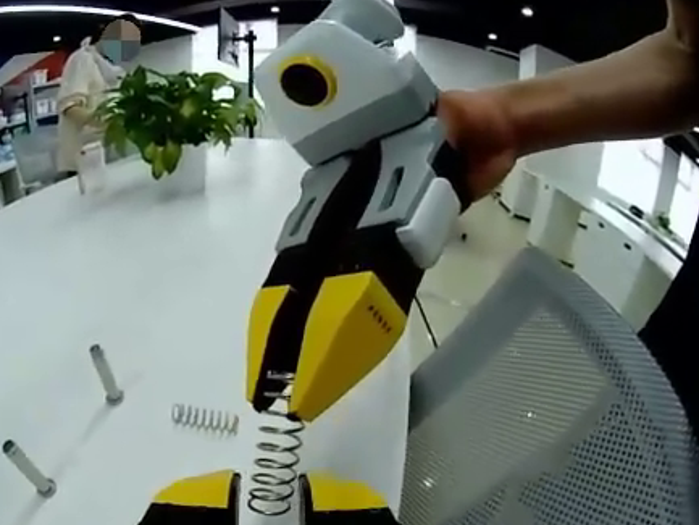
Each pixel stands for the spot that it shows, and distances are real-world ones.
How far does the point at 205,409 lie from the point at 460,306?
2086mm

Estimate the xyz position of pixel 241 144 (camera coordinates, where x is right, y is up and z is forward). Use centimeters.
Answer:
(-53.0, 63.0, 164.5)

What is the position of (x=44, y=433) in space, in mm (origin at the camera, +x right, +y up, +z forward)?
(-241, -131, 165)

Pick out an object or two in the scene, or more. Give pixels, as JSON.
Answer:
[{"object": "mesh chair", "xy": [559, 449]}]

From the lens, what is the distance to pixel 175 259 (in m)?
0.454

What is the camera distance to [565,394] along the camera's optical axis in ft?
0.625

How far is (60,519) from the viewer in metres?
0.113

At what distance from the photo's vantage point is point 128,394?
0.750 ft

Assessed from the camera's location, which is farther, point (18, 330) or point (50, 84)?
point (50, 84)

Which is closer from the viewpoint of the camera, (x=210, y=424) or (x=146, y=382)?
(x=210, y=424)

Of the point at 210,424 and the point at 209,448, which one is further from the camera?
the point at 210,424

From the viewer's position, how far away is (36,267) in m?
0.386

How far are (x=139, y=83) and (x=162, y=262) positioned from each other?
0.499 m

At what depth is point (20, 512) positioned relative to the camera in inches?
3.91

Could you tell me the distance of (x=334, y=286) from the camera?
11.1 cm

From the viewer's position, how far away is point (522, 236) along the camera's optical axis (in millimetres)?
3911

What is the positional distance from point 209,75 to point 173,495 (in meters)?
0.782

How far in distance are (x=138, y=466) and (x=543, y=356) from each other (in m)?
0.309
